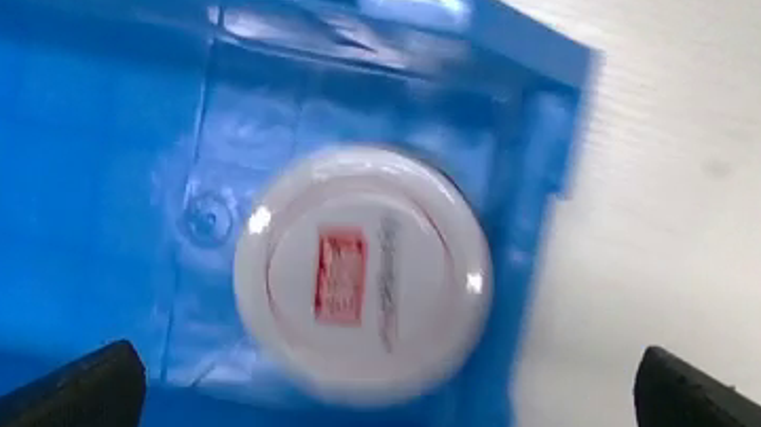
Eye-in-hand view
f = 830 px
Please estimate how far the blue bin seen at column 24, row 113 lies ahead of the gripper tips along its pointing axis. About 144 millimeters.
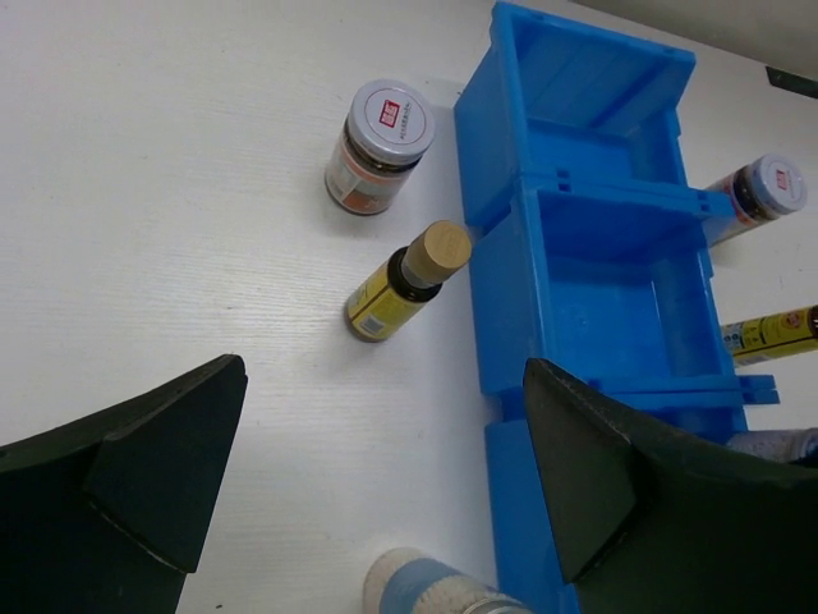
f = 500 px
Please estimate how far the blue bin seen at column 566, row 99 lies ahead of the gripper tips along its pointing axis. About 391 millimeters.
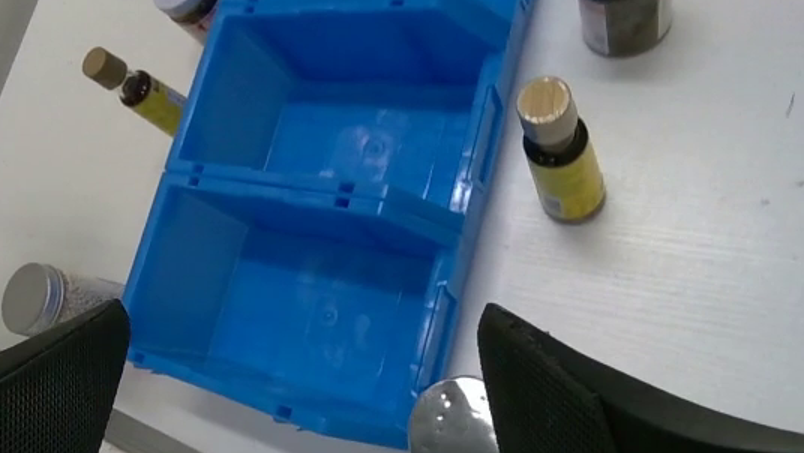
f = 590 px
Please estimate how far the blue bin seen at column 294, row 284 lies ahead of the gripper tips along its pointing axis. About 224 millimeters.
